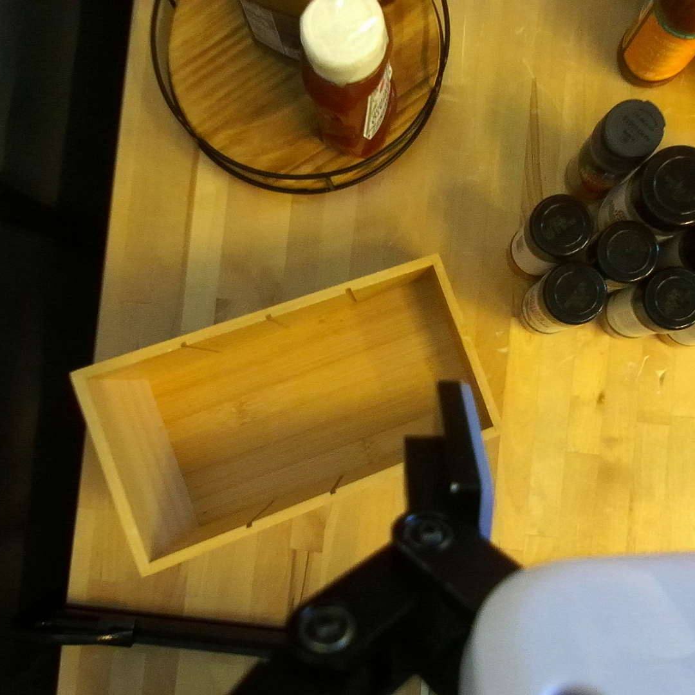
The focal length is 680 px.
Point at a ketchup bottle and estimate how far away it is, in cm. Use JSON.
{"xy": [344, 35], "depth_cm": 39.7}
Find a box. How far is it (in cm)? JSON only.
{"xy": [259, 411], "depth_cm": 57.2}
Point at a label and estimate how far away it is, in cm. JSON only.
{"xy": [378, 100], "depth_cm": 46.9}
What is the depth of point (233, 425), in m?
0.571
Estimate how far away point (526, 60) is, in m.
0.584
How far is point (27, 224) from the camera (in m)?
0.720
